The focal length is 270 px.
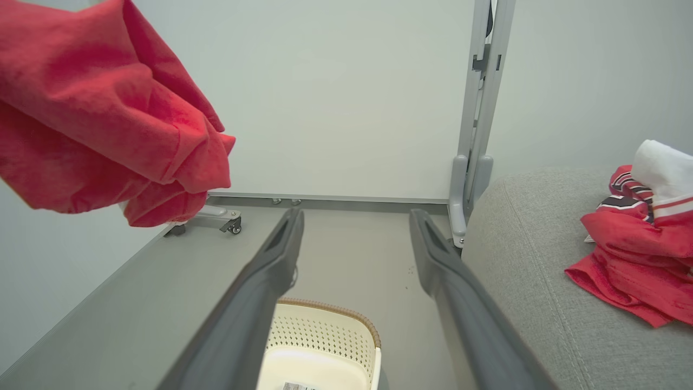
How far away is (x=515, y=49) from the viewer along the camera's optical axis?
0.60 m

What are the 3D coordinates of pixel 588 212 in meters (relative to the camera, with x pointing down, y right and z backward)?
(0.023, 0.329, -0.347)

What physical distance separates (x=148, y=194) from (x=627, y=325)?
42.0 centimetres

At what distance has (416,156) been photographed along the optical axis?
803mm

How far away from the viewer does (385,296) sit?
2.219 ft

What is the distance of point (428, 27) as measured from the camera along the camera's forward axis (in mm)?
619

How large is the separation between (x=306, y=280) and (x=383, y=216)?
1.146 ft

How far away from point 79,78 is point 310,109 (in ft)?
2.29

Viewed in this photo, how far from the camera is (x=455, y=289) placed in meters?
0.07

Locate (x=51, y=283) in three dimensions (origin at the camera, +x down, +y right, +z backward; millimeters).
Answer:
(209, -697, -597)

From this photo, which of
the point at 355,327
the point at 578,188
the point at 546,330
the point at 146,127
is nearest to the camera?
the point at 146,127

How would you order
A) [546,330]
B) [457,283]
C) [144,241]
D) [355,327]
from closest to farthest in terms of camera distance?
[457,283], [546,330], [355,327], [144,241]

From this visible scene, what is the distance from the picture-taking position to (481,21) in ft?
1.95

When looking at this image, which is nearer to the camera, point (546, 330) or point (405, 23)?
point (546, 330)

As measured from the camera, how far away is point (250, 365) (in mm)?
62

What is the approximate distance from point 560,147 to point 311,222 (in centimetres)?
77.9

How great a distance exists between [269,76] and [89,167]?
0.69 metres

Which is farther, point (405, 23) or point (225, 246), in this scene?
point (225, 246)

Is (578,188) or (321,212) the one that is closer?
(578,188)

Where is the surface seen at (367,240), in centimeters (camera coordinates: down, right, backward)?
(14.7, 7.5, -85.2)

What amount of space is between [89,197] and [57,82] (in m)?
0.08

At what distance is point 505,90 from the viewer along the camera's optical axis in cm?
65.0

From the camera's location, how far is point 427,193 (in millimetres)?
861
